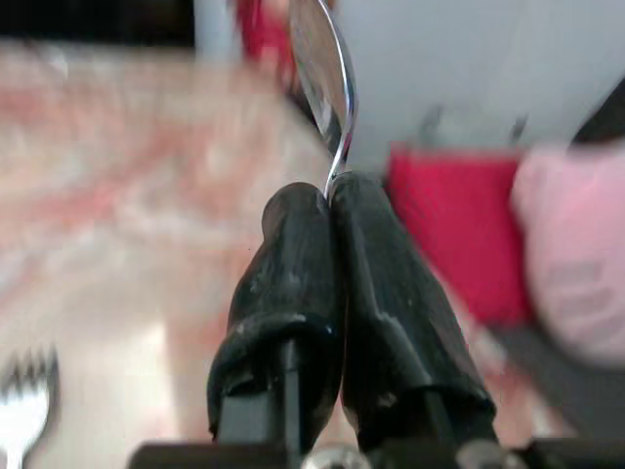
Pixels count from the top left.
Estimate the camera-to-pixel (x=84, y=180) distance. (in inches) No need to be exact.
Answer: ~15 inches
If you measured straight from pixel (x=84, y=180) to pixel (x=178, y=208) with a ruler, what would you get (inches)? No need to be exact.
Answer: ~4 inches
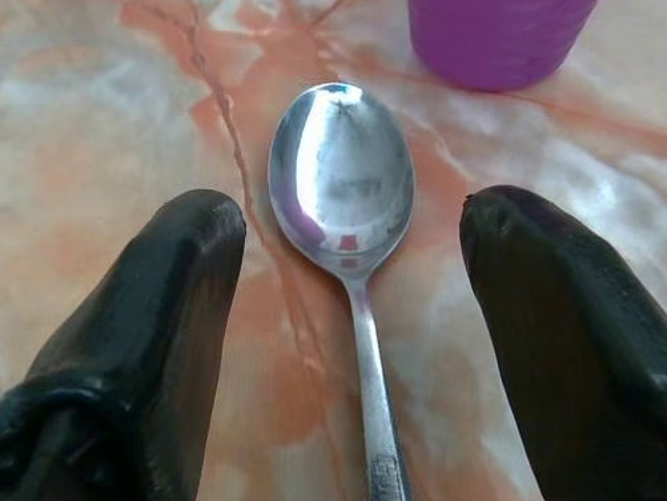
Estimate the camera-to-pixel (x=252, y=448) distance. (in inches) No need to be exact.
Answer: ~4 inches
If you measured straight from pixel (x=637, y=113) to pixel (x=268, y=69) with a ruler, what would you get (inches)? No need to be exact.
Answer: ~5 inches
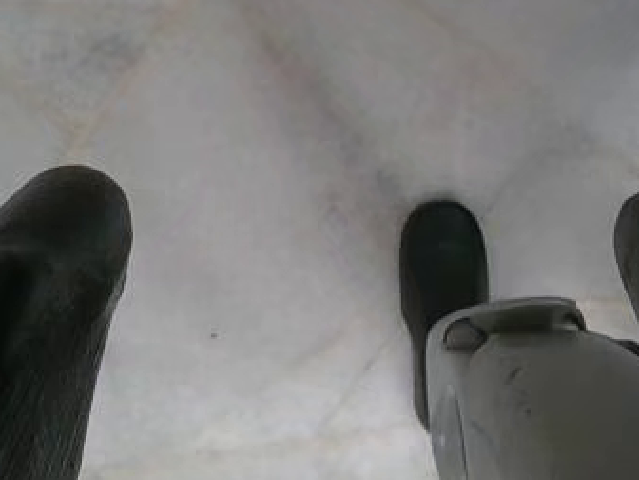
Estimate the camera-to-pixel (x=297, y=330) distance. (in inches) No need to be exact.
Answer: ~24 inches
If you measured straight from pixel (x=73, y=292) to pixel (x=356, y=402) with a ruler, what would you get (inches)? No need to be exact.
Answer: ~22 inches
